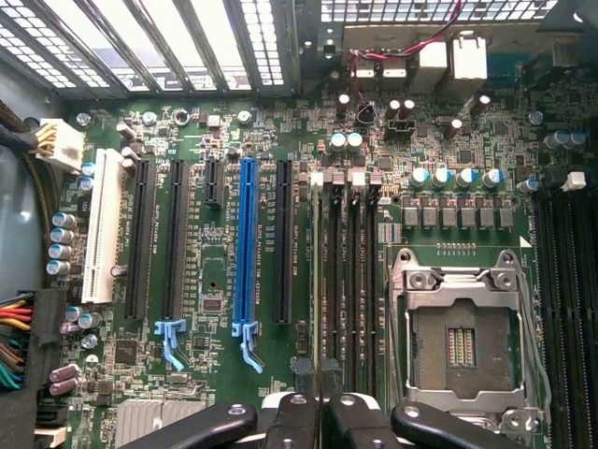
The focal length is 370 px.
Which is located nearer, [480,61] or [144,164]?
[480,61]

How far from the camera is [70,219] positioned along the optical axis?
0.213 m

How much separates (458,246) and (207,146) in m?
0.156

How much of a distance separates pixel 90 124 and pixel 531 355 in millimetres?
287

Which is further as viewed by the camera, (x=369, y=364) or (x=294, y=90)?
(x=294, y=90)

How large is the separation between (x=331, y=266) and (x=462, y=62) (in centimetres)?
12.8

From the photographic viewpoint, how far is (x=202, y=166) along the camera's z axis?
22.0cm

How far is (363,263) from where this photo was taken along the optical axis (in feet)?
0.674

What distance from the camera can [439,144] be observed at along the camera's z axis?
0.215 m

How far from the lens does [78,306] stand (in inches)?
8.14

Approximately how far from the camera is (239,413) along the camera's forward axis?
0.290ft

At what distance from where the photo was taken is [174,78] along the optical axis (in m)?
0.210

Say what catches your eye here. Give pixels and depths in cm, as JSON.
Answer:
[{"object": "socket", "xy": [458, 347], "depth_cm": 19.5}, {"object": "ram", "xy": [316, 281], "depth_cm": 20.5}]

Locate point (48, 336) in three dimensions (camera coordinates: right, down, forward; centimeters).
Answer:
(-13.2, 5.7, 19.2)

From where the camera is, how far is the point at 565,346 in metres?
0.193

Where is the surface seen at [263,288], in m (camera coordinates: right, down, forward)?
(-0.020, 0.033, 0.207)

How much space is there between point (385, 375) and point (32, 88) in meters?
0.254
